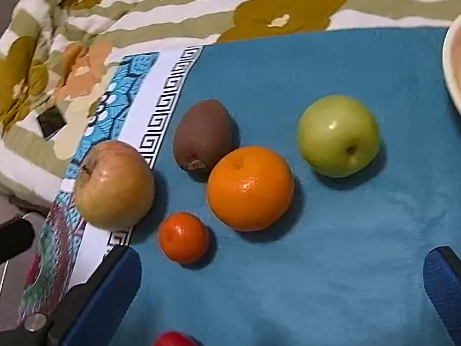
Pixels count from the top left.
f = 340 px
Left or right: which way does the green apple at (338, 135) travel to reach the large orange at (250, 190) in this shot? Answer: left
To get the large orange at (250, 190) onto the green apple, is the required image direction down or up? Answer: up
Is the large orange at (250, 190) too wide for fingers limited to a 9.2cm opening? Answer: no
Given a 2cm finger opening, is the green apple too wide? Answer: yes
